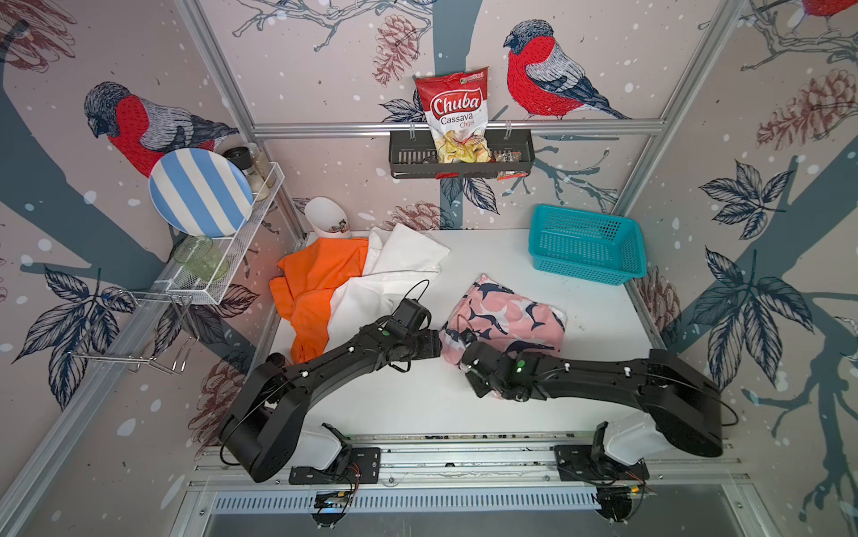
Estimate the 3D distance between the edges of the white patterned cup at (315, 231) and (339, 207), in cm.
12.1
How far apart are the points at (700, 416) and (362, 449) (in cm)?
67.0
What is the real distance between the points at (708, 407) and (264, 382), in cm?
61.3
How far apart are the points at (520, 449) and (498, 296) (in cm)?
42.7
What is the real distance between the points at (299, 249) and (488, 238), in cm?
74.1
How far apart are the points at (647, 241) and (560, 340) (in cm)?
46.5
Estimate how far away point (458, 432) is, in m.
0.808
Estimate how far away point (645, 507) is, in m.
0.690
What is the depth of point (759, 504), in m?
0.708
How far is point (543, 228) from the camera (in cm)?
122.4
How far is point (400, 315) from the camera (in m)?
0.687
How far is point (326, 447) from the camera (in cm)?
60.3
